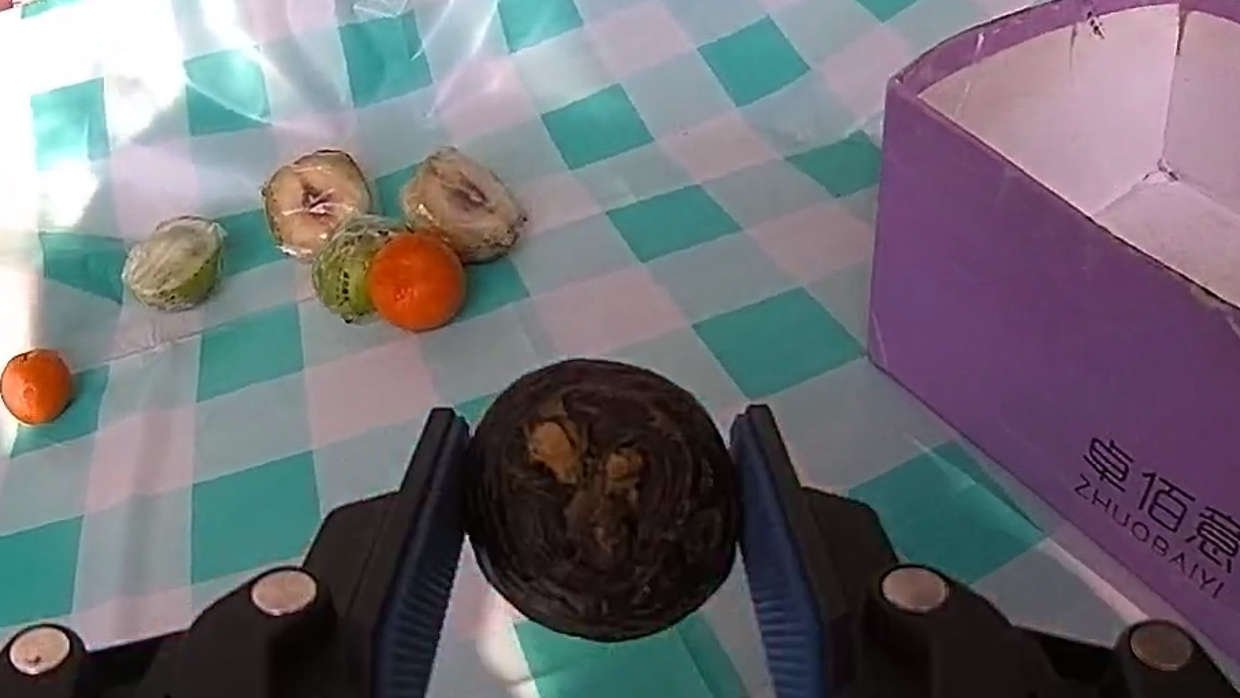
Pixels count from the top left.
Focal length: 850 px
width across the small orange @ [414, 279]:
4.5 centimeters.
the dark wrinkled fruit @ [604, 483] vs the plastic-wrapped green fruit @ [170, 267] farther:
The plastic-wrapped green fruit.
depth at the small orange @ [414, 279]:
37.0 centimeters.
